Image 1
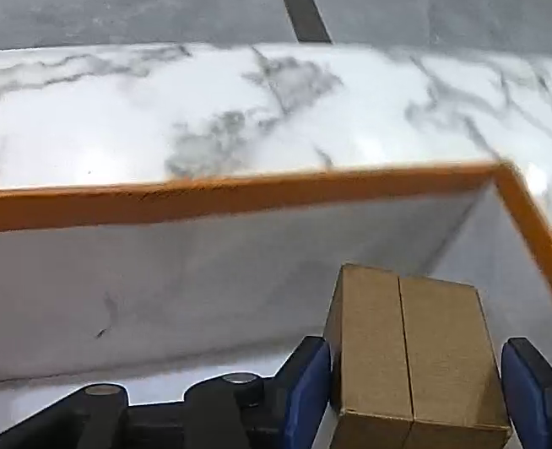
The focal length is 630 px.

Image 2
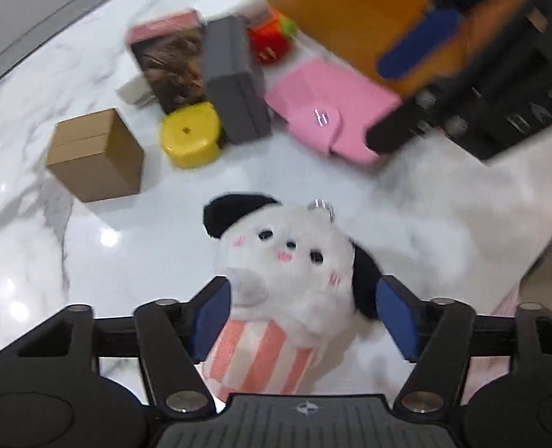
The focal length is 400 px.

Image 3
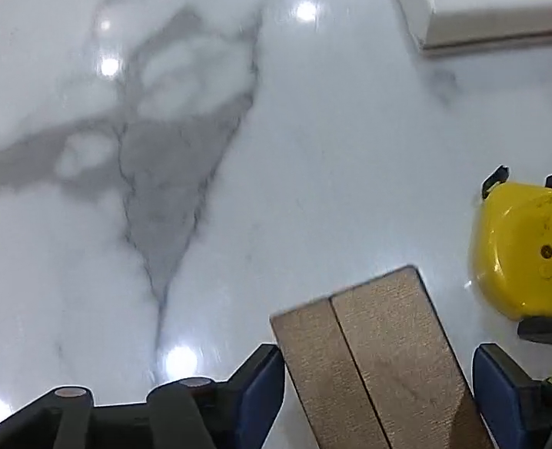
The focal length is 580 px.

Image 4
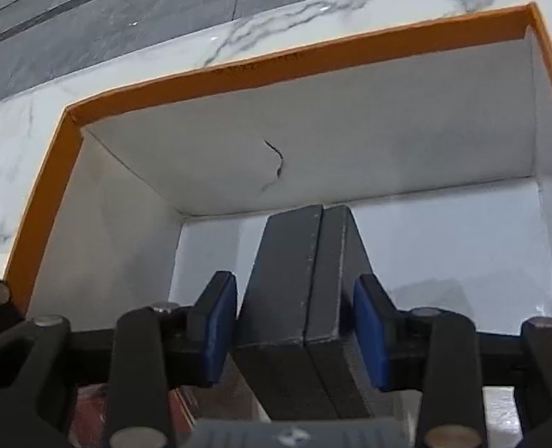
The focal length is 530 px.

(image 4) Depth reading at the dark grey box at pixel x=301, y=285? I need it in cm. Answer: 13.0
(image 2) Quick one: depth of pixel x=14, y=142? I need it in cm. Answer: 37.9
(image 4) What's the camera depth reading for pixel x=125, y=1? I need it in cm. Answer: 134.6
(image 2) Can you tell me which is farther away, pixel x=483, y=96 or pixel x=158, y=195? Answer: pixel x=158, y=195
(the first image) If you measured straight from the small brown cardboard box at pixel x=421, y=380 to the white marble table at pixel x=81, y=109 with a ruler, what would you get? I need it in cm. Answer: 23.7
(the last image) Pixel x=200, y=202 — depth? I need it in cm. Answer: 29.4
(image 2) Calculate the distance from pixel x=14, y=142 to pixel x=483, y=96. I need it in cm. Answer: 45.6
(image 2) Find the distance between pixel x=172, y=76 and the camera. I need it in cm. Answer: 29.2
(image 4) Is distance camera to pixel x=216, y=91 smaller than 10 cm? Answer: Nope
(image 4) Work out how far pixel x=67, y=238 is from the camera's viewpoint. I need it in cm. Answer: 22.7
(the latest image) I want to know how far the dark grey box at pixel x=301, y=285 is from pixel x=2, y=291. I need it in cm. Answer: 11.4
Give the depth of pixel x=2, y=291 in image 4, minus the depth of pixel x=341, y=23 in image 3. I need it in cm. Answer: -6.1
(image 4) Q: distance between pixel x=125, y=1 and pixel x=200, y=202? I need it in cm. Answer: 126.6
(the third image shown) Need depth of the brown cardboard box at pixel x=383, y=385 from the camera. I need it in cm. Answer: 13.0
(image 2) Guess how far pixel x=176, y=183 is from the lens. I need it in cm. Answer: 31.2
